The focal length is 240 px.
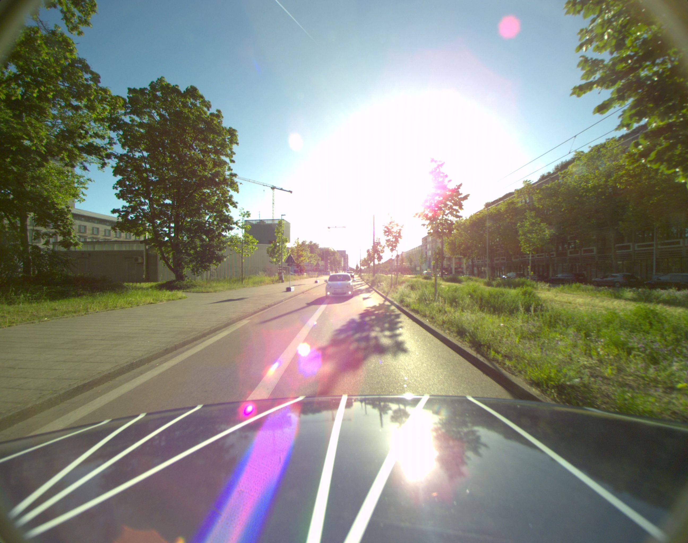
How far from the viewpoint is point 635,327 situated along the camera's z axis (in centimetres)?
459

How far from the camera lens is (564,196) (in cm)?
3042

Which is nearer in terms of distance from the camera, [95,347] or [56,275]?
[95,347]

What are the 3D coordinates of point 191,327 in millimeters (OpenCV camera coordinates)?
(-4515, 1558, 7099)

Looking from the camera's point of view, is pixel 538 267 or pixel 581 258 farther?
pixel 538 267

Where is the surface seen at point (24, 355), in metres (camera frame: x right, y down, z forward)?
(-6.11, 1.55, 4.60)

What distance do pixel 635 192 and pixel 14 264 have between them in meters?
43.2

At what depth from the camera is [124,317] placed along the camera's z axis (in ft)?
27.2

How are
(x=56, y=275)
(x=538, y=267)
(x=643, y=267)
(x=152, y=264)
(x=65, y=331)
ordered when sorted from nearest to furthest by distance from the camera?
(x=65, y=331), (x=56, y=275), (x=152, y=264), (x=643, y=267), (x=538, y=267)

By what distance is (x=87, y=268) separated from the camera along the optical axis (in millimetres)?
23678

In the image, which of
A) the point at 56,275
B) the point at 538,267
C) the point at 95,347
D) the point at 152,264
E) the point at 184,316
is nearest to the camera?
the point at 95,347

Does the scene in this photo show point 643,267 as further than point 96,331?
Yes

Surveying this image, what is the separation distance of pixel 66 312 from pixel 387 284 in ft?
62.8

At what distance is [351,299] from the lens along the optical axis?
14118 millimetres

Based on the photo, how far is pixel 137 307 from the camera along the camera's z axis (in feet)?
33.0

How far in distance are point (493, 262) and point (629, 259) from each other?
85.4 feet

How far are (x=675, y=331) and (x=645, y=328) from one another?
21.8 inches

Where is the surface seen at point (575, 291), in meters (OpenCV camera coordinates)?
(14.17, 1.05, 14.90)

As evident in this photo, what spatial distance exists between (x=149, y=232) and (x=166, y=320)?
15917 millimetres

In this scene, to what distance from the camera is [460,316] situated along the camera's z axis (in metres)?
7.23

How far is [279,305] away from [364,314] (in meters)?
5.38

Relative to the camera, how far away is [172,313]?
9140mm

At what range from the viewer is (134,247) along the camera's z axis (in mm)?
23066
